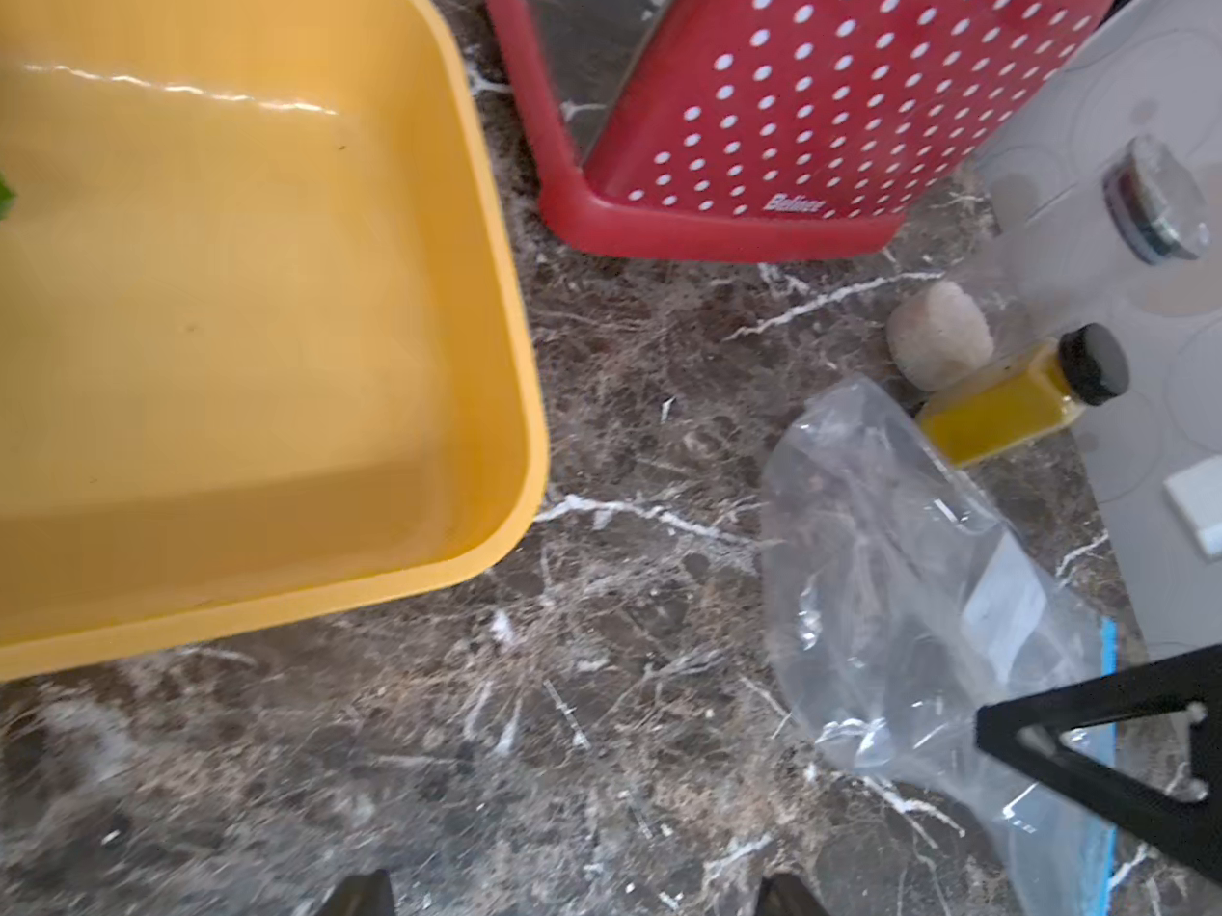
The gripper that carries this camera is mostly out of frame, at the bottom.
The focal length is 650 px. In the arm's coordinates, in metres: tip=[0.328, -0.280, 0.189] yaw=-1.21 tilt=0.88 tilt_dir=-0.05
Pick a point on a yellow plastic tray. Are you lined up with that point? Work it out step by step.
Yellow plastic tray: at (174, 414)
Where the gripper would land if lowered vertically: (369, 824)
Gap right in the picture ≈ -0.087 m
Gap up in the picture ≈ 0.141 m
Picture right, in the arm's axes = (cos(yaw), sin(yaw)) = (cos(-1.21), sin(-1.21)) = (0.353, -0.936)
Picture up, in the arm's axes = (-sin(yaw), cos(yaw)) = (0.936, 0.353)
Move = gap right × picture right + gap up × picture up = -0.087 × (0.353, -0.936) + 0.141 × (0.936, 0.353) = (0.101, 0.131) m
Target = tip + move = (0.328, -0.280) + (0.101, 0.131) = (0.429, -0.149) m
Length of the move = √(0.101² + 0.131²) = 0.165 m
Lined up (within 0.02 m)? 0.165 ≥ 0.02, so no
